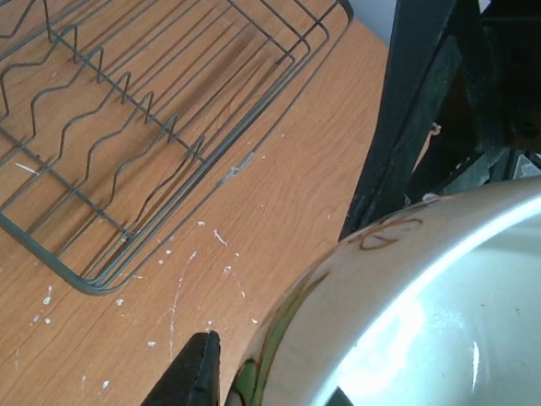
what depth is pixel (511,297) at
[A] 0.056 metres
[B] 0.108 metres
[B]
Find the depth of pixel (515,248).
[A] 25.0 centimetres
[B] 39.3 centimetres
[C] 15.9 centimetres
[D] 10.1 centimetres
[D]
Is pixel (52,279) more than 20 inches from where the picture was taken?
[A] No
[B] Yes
[A]
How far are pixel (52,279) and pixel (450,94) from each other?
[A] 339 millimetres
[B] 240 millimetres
[A]
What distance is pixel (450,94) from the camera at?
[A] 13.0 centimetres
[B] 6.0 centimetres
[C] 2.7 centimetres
[A]
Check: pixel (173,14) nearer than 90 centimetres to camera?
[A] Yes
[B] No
[A]
